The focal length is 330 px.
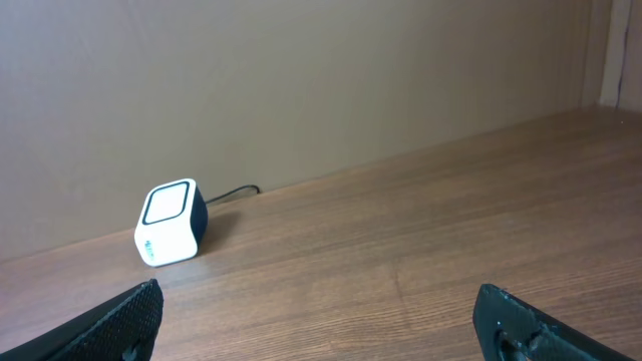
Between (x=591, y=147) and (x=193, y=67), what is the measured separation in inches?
24.76

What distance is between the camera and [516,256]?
33.0 centimetres

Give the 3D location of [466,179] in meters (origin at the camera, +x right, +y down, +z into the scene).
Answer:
(0.222, 0.001, 0.485)

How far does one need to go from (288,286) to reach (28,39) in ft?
1.839

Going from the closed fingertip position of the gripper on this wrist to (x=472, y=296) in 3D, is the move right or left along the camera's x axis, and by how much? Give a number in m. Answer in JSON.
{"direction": "right", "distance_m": 0.145}

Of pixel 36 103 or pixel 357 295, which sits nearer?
pixel 357 295

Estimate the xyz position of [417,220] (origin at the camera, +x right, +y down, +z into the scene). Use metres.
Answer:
(0.131, 0.054, 0.428)

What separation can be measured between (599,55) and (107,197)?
0.940 meters

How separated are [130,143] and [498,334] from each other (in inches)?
25.45

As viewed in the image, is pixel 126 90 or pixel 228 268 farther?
pixel 126 90

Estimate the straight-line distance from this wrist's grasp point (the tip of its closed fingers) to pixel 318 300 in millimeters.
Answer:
271

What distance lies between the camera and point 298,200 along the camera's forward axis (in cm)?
57.2

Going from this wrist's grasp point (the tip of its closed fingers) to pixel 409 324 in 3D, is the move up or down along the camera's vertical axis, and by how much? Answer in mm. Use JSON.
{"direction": "down", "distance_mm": 96}

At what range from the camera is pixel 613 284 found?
0.275 metres

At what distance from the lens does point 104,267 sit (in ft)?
1.775

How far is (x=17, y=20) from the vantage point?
1.633 ft

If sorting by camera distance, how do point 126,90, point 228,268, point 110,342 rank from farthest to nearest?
1. point 126,90
2. point 228,268
3. point 110,342

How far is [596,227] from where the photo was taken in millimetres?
336

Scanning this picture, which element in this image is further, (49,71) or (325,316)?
(49,71)

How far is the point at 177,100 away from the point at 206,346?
0.405 m

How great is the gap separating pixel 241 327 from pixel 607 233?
15.28 inches

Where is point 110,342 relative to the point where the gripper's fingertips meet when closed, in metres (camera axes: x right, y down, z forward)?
(-0.046, 0.002, -0.022)

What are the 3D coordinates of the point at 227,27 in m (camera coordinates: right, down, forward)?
(-0.145, -0.242, 0.516)

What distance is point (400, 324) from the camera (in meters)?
0.295

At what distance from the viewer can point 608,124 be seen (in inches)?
20.52

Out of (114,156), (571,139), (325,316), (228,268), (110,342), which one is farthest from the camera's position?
(114,156)

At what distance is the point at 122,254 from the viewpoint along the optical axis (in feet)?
1.863
